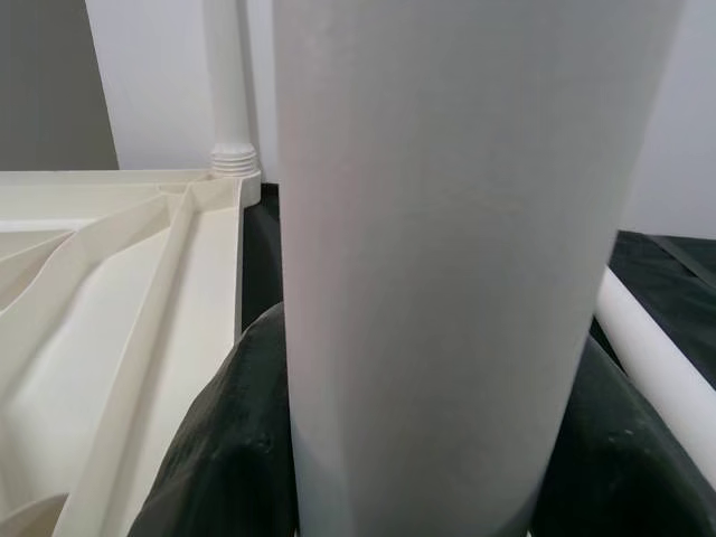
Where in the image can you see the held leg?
(446,256)

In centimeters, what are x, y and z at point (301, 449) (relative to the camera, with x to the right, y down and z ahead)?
(-0.8, 2.5, 6.0)

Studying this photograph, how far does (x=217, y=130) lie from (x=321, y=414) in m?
0.564

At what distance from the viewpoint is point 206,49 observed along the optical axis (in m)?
0.525

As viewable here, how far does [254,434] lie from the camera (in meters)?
0.056

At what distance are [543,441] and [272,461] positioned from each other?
0.034m

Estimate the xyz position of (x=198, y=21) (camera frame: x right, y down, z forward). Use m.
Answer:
(-0.184, -0.278, 0.520)

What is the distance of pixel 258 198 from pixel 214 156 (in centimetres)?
7.5

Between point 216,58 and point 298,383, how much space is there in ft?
1.830

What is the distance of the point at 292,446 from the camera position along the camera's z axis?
0.201 ft

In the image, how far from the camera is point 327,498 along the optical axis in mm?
61

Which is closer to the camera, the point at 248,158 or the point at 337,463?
the point at 337,463

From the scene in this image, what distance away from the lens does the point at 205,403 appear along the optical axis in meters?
0.061

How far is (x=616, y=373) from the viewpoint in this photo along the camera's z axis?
0.062 meters

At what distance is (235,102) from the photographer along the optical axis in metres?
0.550

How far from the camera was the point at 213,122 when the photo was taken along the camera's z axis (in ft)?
1.879

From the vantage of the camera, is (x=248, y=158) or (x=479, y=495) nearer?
(x=479, y=495)
